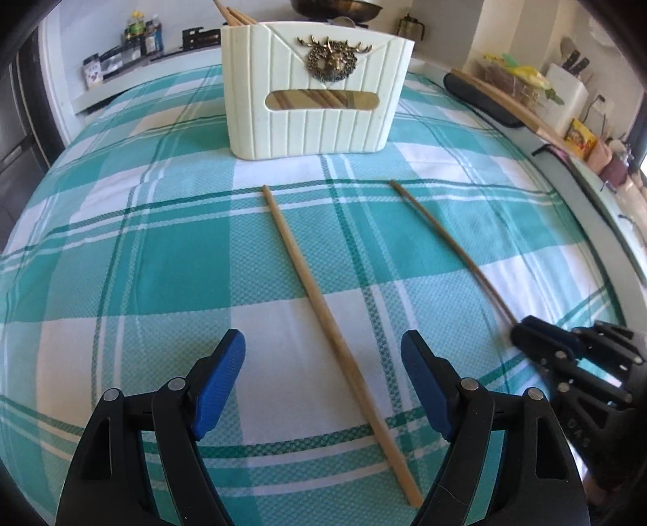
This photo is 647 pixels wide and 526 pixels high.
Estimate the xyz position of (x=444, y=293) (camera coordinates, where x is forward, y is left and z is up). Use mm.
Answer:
(150, -81, -17)

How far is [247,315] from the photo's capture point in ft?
0.426

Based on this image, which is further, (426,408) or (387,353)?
(387,353)

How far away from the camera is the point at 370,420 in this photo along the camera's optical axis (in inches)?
4.16

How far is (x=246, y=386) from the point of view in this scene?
4.31 inches

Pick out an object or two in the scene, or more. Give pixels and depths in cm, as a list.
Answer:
- checked tablecloth (162, 259): 14.2 cm

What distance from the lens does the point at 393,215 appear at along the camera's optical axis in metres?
0.183

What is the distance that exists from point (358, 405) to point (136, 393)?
0.120m

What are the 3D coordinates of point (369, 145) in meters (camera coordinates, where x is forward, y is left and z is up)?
(0.220, -0.047, 0.119)

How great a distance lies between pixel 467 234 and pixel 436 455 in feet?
0.551

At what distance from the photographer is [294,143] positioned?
0.199 m

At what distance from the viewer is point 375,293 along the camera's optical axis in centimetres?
14.4

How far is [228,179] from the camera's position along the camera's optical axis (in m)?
0.186

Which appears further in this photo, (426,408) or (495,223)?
(495,223)

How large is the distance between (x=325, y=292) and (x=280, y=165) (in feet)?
0.410

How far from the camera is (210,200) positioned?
0.569 feet

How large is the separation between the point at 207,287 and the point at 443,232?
173mm

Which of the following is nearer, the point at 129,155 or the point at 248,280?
the point at 248,280
